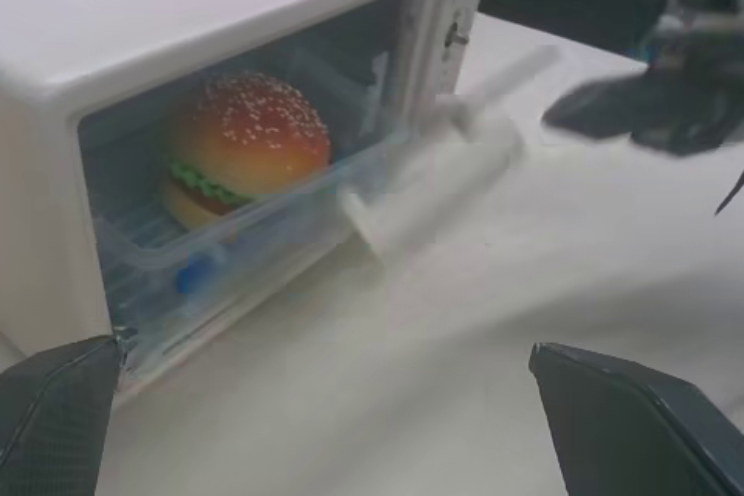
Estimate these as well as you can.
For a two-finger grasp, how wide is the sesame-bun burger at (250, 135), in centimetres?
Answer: 8.1 centimetres wide.
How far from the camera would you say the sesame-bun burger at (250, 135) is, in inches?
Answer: About 11.7 inches.
